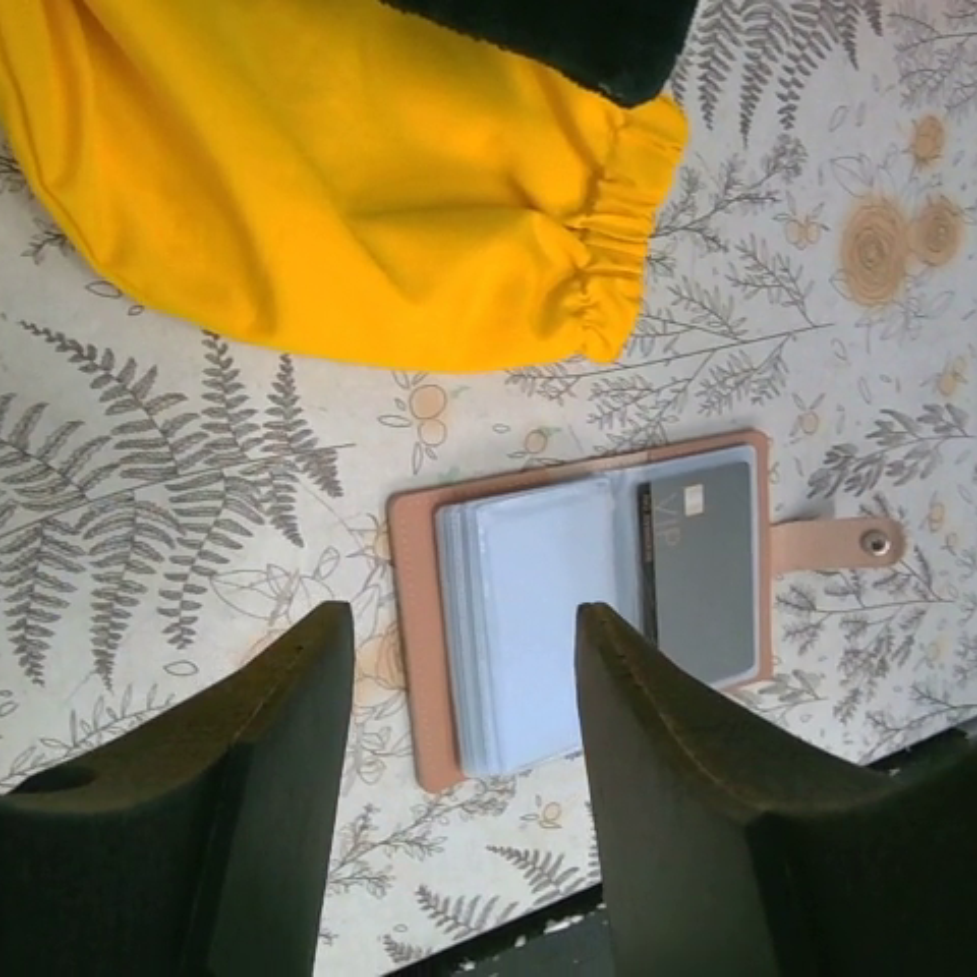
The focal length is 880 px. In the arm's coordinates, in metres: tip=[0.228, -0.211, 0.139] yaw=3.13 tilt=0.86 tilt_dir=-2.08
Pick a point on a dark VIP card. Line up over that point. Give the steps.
Dark VIP card: at (695, 507)
Spot straight below the gripper: (264, 504)
Offset right in the image: about 0.158 m
Offset up in the image: about -0.012 m
Image right, in the arm's axes = (cos(yaw), sin(yaw)) = (cos(3.13), sin(3.13)) = (-1.000, 0.012)
Image up, in the arm's axes = (-sin(yaw), cos(yaw)) = (-0.012, -1.000)
Move = offset right * image right + offset up * image up = 0.158 * (-1.000, 0.012) + (-0.012) * (-0.012, -1.000) = (-0.158, 0.014) m
Goal = tip + move = (0.228, -0.211) + (-0.158, 0.014) = (0.070, -0.197) m
Length of the move = sqrt((-0.158)^2 + 0.014^2) = 0.159 m
Already lined up (within 0.02 m)? 0.159 >= 0.02, so no
